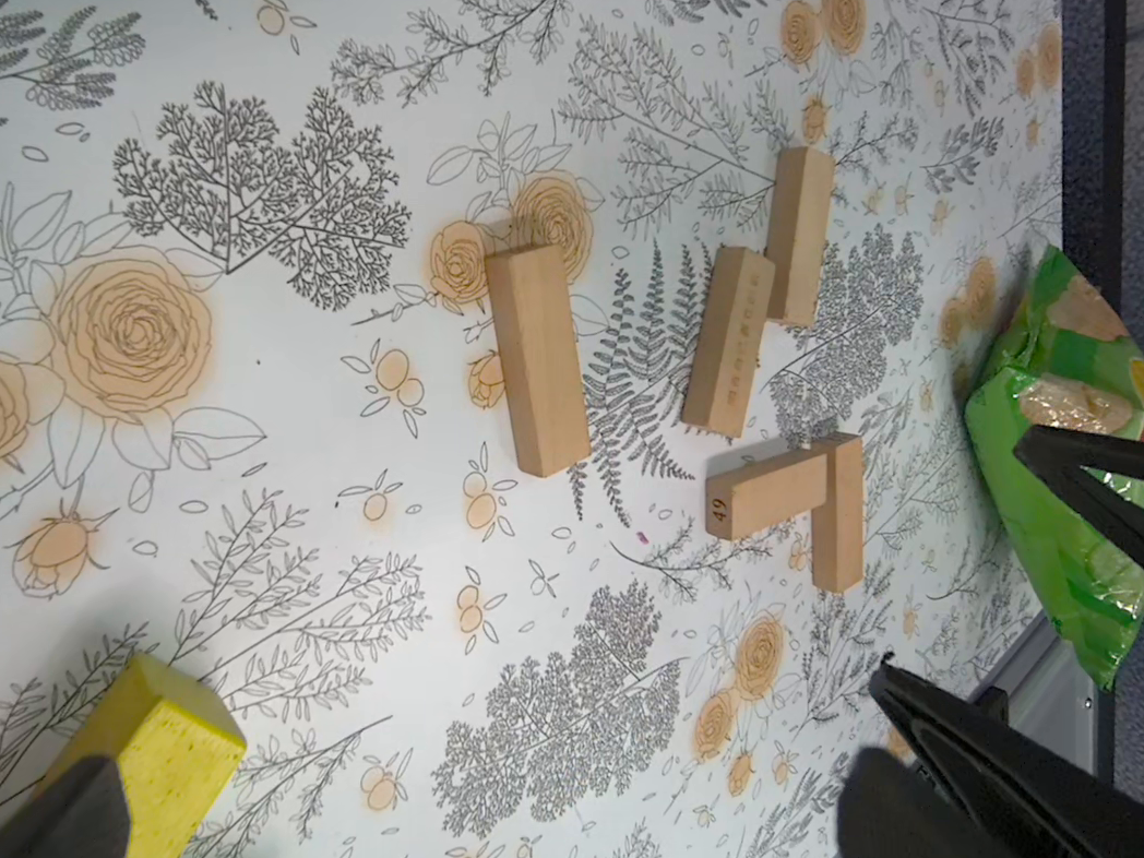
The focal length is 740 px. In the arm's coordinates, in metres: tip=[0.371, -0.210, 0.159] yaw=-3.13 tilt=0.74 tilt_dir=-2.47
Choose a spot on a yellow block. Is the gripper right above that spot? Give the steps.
Yellow block: at (158, 722)
Where the gripper would land: (185, 544)
Offset right in the image ≈ -0.014 m
Offset up in the image ≈ -0.033 m
Image right, in the arm's axes = (cos(yaw), sin(yaw)) = (cos(-3.13), sin(-3.13)) = (-1.000, -0.012)
Image up, in the arm's axes = (-sin(yaw), cos(yaw)) = (0.012, -1.000)
Move = offset right × image right + offset up × image up = -0.014 × (-1.000, -0.012) + (-0.033) × (0.012, -1.000) = (0.014, 0.033) m
New position = tip + move = (0.371, -0.210) + (0.014, 0.033) = (0.385, -0.177) m
Length of the move = √(0.014² + 0.033²) = 0.036 m
Lined up (within 0.02 m)? 0.036 ≥ 0.02, so no
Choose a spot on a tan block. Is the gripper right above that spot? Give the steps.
Tan block: at (529, 289)
Where the gripper would land: (185, 544)
Offset right in the image ≈ 0.109 m
Offset up in the image ≈ 0.069 m
Image right, in the arm's axes = (cos(yaw), sin(yaw)) = (cos(-3.13), sin(-3.13)) = (-1.000, -0.012)
Image up, in the arm's axes = (-sin(yaw), cos(yaw)) = (0.012, -1.000)
Move = offset right × image right + offset up × image up = 0.109 × (-1.000, -0.012) + 0.069 × (0.012, -1.000) = (-0.108, -0.070) m
New position = tip + move = (0.371, -0.210) + (-0.108, -0.070) = (0.263, -0.280) m
Length of the move = √((-0.108)² + (-0.070)²) = 0.129 m
Lined up (within 0.02 m)? 0.129 ≥ 0.02, so no
